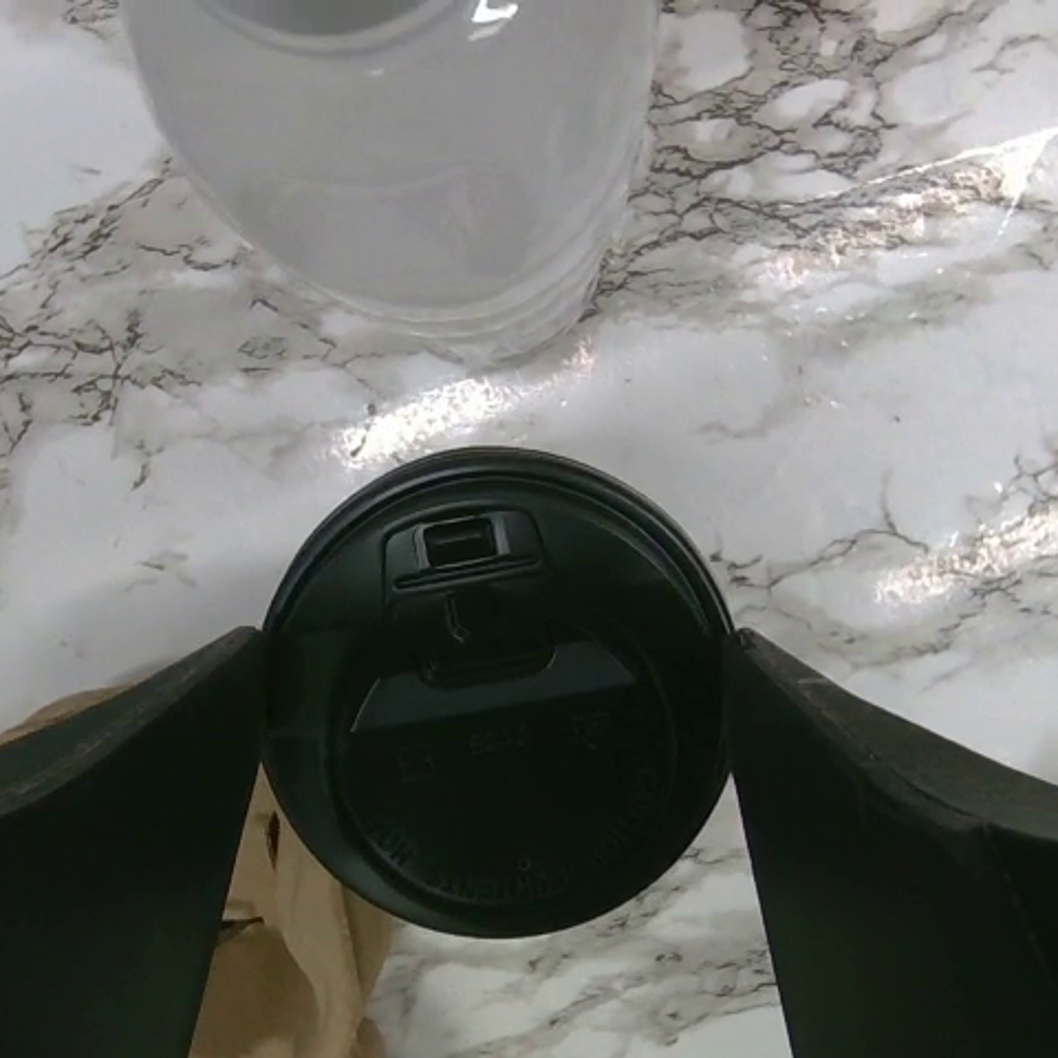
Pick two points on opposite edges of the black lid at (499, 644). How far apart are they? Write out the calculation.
Real size ≈ 8.8 cm
Opposite edges: (499, 450), (499, 935)
Apparent size = 935 - 450 = 485 px
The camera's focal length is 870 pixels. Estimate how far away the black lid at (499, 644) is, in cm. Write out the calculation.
Depth = focal length * real size / apparent size = 870 * 8.8 / 485 = 15.8 cm
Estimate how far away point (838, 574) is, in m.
0.263
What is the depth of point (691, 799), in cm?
15.3
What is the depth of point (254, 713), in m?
0.140
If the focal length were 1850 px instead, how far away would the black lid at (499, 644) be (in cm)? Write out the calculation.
Depth = focal length * real size / apparent size = 1850 * 8.8 / 485 = 33.6 cm
